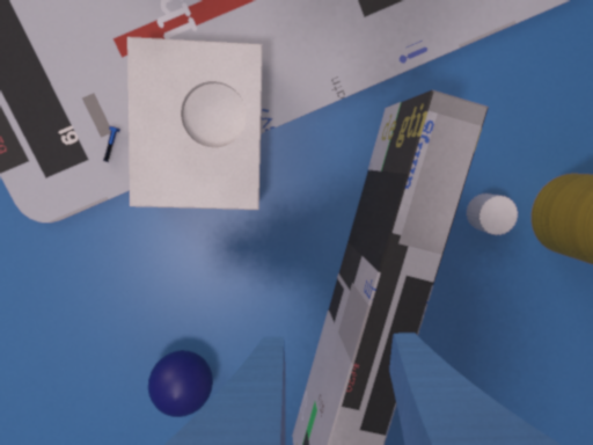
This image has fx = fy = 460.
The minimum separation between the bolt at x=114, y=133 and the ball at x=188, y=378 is 9.9 centimetres.
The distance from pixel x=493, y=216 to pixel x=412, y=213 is 7.9 centimetres.
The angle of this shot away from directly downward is 9°.
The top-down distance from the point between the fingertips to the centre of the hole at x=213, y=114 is 8.3 centimetres.
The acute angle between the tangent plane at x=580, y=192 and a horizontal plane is 90°.
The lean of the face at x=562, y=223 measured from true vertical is 0°.
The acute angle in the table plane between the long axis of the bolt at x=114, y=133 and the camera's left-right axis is 72°.
